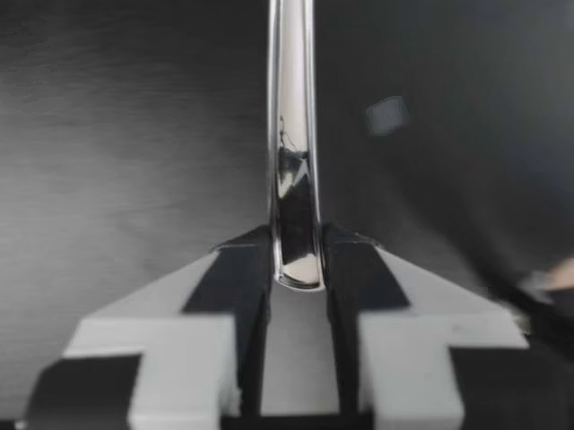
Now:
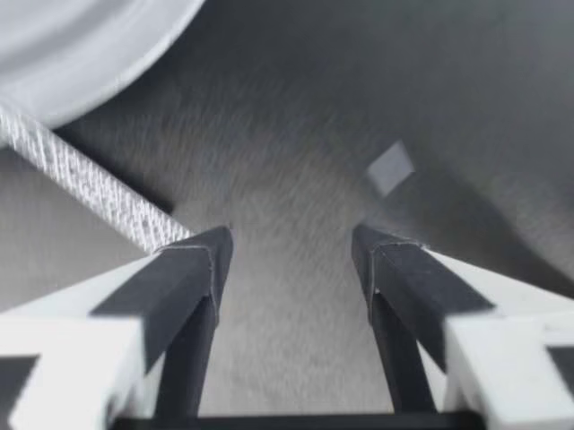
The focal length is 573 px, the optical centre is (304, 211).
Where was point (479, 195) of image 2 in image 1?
[448, 163]
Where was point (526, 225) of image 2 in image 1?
[475, 198]
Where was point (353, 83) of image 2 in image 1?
[383, 37]
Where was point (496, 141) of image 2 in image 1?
[474, 121]
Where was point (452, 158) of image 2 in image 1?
[438, 125]
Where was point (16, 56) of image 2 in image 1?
out of view
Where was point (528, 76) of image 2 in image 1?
[515, 74]
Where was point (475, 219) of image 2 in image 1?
[439, 182]
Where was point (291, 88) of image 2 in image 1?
[334, 26]
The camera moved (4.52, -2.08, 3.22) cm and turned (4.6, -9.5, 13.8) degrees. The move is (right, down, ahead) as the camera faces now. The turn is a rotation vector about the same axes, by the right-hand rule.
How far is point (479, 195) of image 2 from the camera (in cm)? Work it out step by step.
Same point in image 1: (448, 163)
Lens distortion: small
Without the rotation = (448, 163) rotated by (-4.6, 9.5, -13.8) degrees = (541, 161)
Shift in x = 541 - 479 = 62 px
Pixels from centre = 541 - 304 = 237 px
Depth = (focal length * move right - pixels from centre * move ahead) / shift = (573 * 4.52 - 237 * 3.22) / 62 = (2589.96 - 763.14) / 62 = 1826.82 / 62 = 29.5 cm
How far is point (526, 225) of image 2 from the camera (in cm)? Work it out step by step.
Same point in image 1: (475, 198)
Lens distortion: small
Without the rotation = (475, 198) rotated by (-4.6, 9.5, -13.8) degrees = (581, 189)
Shift in x = 581 - 526 = 55 px
Pixels from centre = 581 - 304 = 277 px
Depth = (focal length * move right - pixels from centre * move ahead) / shift = (573 * 4.52 - 277 * 3.22) / 55 = (2589.96 - 891.94) / 55 = 1698.02 / 55 = 30.9 cm
